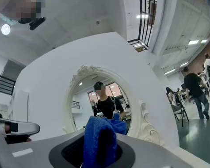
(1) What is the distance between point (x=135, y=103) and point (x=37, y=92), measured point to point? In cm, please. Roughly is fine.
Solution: 118 centimetres.
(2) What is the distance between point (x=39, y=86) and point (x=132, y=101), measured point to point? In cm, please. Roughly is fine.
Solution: 117 centimetres.
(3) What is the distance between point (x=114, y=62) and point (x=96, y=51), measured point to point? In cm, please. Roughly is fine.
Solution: 25 centimetres.
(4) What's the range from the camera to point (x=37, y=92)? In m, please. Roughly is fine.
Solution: 0.66 metres.
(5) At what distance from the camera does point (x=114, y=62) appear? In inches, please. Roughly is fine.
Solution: 22 inches.
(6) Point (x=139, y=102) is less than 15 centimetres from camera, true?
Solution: No.
